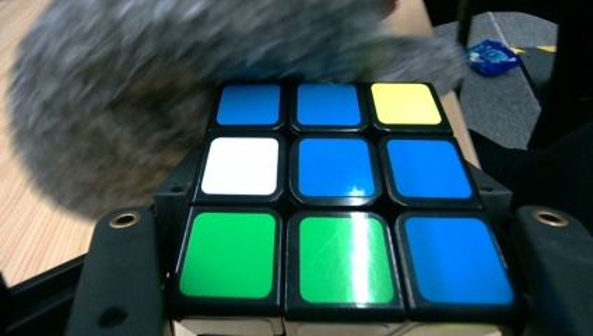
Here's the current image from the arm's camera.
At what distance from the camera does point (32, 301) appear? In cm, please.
6.2 centimeters

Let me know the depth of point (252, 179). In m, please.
0.072 meters

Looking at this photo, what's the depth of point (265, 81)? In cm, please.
9.4 centimeters

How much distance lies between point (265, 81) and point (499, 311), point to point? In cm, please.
8.0 centimeters

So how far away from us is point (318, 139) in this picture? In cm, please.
7.9 centimeters

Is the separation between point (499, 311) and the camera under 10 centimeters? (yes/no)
yes

